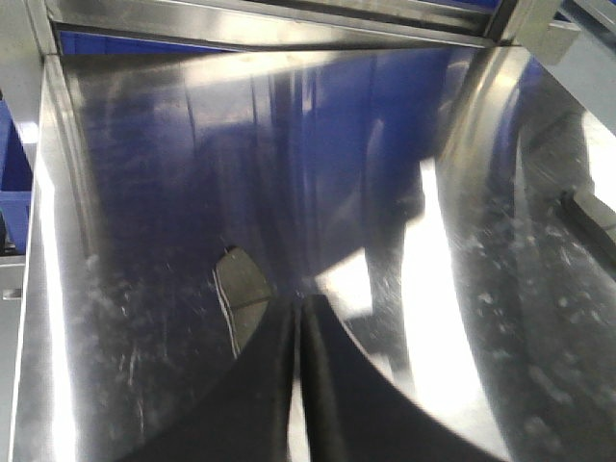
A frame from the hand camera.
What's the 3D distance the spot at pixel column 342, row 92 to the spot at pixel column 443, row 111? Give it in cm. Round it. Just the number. 12
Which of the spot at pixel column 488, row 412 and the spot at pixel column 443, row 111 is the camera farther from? spot at pixel column 443, row 111
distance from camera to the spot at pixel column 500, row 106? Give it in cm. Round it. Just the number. 57
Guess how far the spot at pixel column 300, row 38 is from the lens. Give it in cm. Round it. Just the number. 59
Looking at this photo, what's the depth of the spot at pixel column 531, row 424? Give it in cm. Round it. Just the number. 32
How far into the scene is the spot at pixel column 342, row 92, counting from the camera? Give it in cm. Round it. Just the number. 54
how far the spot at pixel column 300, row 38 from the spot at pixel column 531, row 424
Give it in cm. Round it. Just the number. 47
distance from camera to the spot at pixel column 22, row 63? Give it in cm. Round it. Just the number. 50
